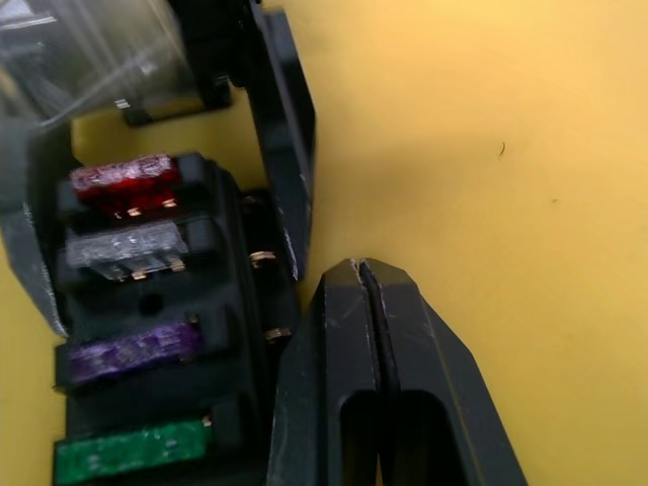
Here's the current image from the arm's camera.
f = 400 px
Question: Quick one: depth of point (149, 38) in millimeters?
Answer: 94 millimetres.

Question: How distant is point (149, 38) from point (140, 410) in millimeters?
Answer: 83 millimetres.

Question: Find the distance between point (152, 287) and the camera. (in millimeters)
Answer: 79 millimetres.

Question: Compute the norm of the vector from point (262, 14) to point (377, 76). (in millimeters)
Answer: 52 millimetres.

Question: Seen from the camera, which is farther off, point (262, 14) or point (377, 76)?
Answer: Point (377, 76).

